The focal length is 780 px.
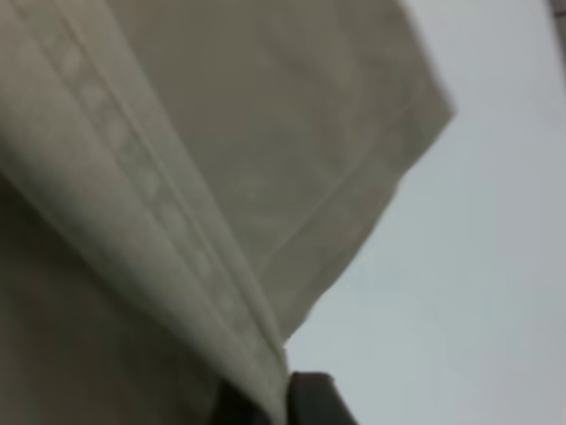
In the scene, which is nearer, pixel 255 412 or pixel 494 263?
pixel 255 412

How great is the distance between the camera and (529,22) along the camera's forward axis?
0.448 metres

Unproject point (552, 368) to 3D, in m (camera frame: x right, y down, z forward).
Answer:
(0.162, 0.094, 0.480)

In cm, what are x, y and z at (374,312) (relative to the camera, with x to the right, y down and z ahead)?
(4.7, 5.1, 39.8)

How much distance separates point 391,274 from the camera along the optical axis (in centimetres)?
40.3

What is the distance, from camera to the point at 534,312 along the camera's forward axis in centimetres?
46.8

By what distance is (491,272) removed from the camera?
44.6 centimetres

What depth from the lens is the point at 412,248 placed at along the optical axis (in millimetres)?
410

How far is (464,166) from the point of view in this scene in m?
0.428

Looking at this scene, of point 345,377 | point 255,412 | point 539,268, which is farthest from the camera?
point 539,268

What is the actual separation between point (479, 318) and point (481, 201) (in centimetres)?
6.5

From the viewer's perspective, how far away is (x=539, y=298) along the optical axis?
0.470 meters

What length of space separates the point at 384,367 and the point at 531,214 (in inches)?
5.26

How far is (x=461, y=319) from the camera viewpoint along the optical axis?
43.4 cm

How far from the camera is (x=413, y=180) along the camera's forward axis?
0.408 meters

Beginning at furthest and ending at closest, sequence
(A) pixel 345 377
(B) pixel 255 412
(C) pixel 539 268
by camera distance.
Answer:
(C) pixel 539 268 > (A) pixel 345 377 > (B) pixel 255 412

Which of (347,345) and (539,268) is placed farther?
(539,268)

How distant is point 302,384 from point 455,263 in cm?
32.9

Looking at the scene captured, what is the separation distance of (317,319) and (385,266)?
48mm

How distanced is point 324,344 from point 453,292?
0.090 meters

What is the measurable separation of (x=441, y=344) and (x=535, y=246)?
3.51 inches

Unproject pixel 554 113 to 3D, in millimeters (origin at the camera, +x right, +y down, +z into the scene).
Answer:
(157, -57, 467)
